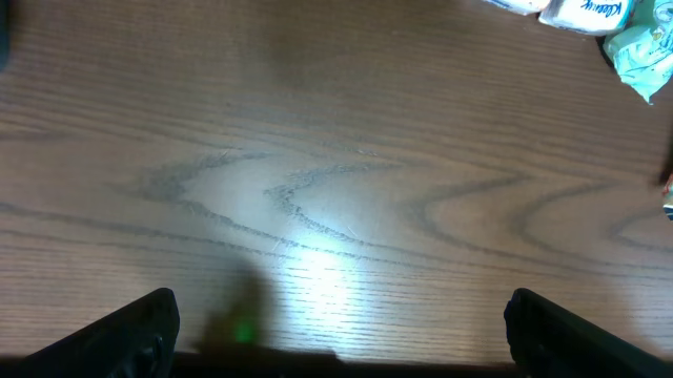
**Is the teal packet leftwards compared to the claw?
[a] No
[b] Yes**
[a]

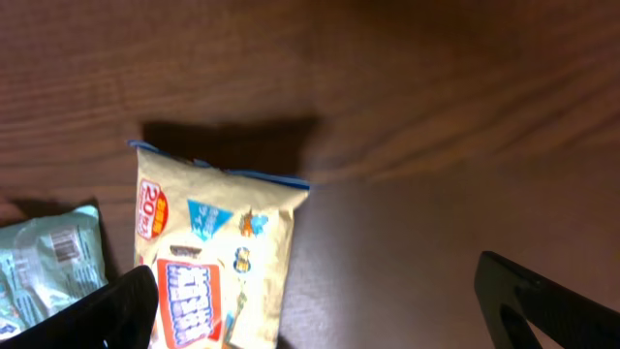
**Is the teal packet leftwards compared to the claw?
[a] No
[b] Yes**
[b]

